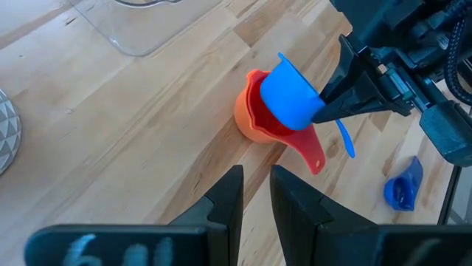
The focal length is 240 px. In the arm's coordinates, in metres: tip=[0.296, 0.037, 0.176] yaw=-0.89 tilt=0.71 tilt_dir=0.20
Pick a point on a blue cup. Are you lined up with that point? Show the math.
Blue cup: at (290, 94)
Where the gripper would land if lowered straight down: (187, 191)
Gap right in the picture ≈ 0.075 m
Gap up in the picture ≈ 0.088 m
Picture right, in the arm's axes = (cos(yaw), sin(yaw)) = (cos(-0.89), sin(-0.89)) = (0.629, -0.777)
Picture up, in the arm's axes = (-sin(yaw), cos(yaw)) = (0.777, 0.629)
Move = gap right × picture right + gap up × picture up = 0.075 × (0.629, -0.777) + 0.088 × (0.777, 0.629) = (0.116, -0.003) m
Goal = tip + move = (0.296, 0.037) + (0.116, -0.003) = (0.412, 0.034) m
Length of the move = √(0.116² + (-0.003)²) = 0.116 m
Lined up (within 0.02 m)? 0.116 ≥ 0.02, so no
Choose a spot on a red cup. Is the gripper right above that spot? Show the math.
Red cup: at (257, 94)
Where the gripper would land if lowered straight down: (187, 191)
Gap right in the picture ≈ 0.060 m
Gap up in the picture ≈ 0.104 m
Picture right, in the arm's axes = (cos(yaw), sin(yaw)) = (cos(-0.89), sin(-0.89)) = (0.629, -0.777)
Picture up, in the arm's axes = (-sin(yaw), cos(yaw)) = (0.777, 0.629)
Move = gap right × picture right + gap up × picture up = 0.060 × (0.629, -0.777) + 0.104 × (0.777, 0.629) = (0.119, 0.019) m
Goal = tip + move = (0.296, 0.037) + (0.119, 0.019) = (0.415, 0.056) m
Length of the move = √(0.119² + 0.019²) = 0.121 m
Lined up (within 0.02 m)? 0.121 ≥ 0.02, so no
